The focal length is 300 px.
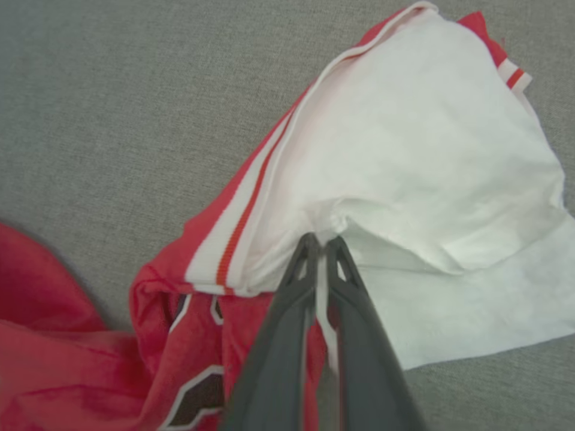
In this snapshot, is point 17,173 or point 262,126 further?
point 17,173

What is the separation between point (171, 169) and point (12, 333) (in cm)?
9.7

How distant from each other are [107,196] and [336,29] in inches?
6.55

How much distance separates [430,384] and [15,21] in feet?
1.24

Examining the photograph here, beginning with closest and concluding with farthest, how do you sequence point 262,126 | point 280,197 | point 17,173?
point 280,197, point 262,126, point 17,173

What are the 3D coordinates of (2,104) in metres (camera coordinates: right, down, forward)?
(-0.199, -0.078, 0.210)

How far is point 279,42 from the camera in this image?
0.18 meters

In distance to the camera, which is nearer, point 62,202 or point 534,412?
point 534,412

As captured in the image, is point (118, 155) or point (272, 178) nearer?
point (272, 178)

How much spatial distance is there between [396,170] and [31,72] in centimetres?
25.9

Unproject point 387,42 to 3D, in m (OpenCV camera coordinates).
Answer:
(0.044, -0.077, 0.125)

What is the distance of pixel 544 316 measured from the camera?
0.369 feet

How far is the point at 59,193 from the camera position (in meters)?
0.18

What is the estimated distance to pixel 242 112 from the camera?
168 mm

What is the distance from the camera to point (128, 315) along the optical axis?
0.15 m

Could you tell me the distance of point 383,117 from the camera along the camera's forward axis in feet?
0.37

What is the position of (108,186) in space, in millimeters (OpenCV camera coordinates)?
(-102, -17, 173)

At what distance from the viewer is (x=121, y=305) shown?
0.512 ft

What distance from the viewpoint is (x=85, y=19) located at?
21.7cm

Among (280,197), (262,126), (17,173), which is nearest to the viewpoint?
(280,197)

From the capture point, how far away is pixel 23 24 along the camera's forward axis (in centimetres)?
23.2

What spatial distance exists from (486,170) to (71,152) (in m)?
0.23

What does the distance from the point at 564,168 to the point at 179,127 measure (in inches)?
7.99
